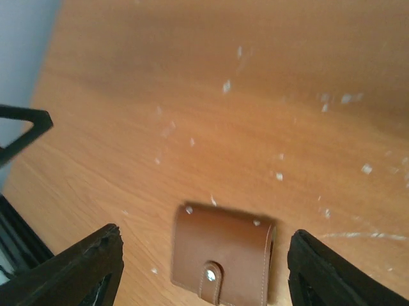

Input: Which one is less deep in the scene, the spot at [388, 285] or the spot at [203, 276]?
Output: the spot at [388, 285]
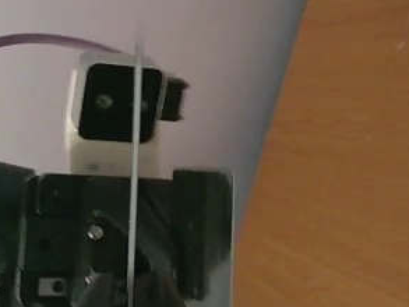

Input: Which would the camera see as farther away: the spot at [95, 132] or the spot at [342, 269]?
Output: the spot at [342, 269]
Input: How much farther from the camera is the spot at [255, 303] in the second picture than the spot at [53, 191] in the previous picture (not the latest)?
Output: 34.4 centimeters
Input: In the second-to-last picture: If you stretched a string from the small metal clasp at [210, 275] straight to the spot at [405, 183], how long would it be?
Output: 17.4 centimeters
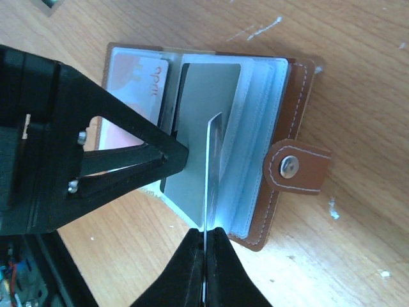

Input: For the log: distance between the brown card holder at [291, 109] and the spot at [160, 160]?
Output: 7.2 centimeters
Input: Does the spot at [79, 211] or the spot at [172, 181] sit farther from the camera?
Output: the spot at [172, 181]
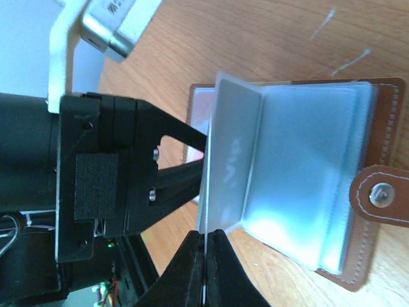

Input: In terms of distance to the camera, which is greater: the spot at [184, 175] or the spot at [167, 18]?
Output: the spot at [167, 18]
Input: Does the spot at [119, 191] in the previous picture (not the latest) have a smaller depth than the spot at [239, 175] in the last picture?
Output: yes
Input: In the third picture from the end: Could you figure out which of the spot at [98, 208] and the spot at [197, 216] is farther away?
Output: the spot at [98, 208]
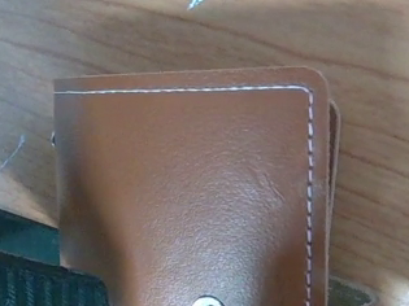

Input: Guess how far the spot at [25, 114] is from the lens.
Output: 16.1 centimeters
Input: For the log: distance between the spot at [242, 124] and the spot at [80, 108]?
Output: 4.5 centimeters
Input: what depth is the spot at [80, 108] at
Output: 12.5 centimeters
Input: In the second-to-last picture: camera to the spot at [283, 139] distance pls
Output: 15.0 centimeters
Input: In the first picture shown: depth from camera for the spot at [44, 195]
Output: 43.2 centimeters
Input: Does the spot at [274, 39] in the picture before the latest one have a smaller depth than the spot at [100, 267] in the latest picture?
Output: no
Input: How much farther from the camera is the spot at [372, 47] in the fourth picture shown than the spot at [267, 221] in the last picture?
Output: 2.5 centimeters
